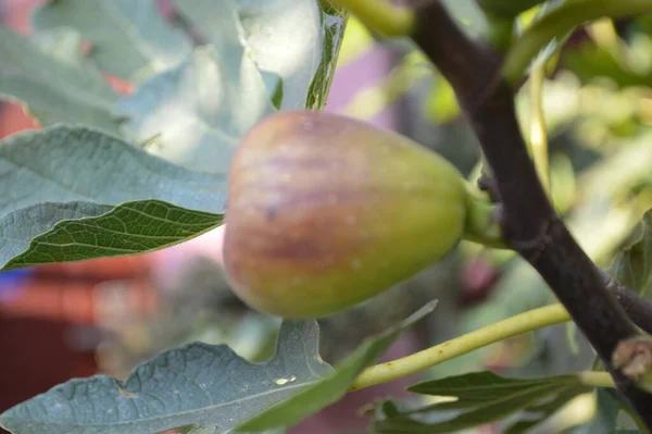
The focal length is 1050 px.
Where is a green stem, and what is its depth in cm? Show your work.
Location: (461, 346)
Opposite edges: (350, 389), (565, 309)
Size in the image = sqrt((565 - 350)**2 + (389 - 309)**2) = 229 px
Physical size ~ 5.4 cm
Distance = focal length * physical size / size in the image = 1050 * 5.4 / 229 = 24.8 cm
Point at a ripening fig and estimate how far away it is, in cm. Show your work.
Location: (333, 213)
Opposite edges: (226, 233), (465, 189)
Size in the image = sqrt((465 - 226)**2 + (233 - 189)**2) = 243 px
Physical size ~ 4.6 cm
Distance = focal length * physical size / size in the image = 1050 * 4.6 / 243 = 19.9 cm
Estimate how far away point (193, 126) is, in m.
0.34
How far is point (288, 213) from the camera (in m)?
0.20
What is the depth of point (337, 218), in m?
0.20
